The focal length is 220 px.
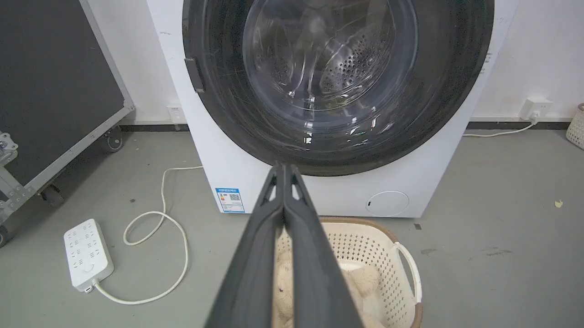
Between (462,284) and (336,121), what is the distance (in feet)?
1.667

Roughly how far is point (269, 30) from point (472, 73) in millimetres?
353

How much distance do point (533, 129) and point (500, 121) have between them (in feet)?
0.614

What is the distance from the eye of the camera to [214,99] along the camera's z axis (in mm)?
434

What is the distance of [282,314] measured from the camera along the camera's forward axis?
1.425 ft

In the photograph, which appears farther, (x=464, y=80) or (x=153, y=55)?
(x=153, y=55)

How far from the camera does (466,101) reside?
1.384 ft

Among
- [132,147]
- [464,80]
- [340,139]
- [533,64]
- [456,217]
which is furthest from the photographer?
[132,147]

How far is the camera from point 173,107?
3.610 ft

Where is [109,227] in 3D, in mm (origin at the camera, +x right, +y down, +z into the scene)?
(-603, 231, 734)

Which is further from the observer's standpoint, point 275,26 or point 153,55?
point 153,55

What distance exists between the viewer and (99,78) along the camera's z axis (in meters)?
0.932

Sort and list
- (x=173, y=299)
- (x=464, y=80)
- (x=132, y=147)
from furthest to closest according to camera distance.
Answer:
(x=132, y=147) → (x=173, y=299) → (x=464, y=80)

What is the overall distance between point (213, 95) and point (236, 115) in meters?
0.056

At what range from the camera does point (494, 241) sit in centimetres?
60.5

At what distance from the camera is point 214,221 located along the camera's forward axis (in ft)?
2.350

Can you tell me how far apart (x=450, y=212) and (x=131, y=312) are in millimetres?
936

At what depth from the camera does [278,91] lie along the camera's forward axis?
1.582 feet

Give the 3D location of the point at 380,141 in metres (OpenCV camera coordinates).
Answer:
(0.183, -0.035, 0.446)

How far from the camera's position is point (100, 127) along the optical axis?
943 mm

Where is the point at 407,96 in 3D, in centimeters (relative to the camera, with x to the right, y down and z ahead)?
(22.0, -11.7, 41.1)

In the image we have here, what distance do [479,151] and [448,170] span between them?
0.220m

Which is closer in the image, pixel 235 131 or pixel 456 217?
pixel 235 131
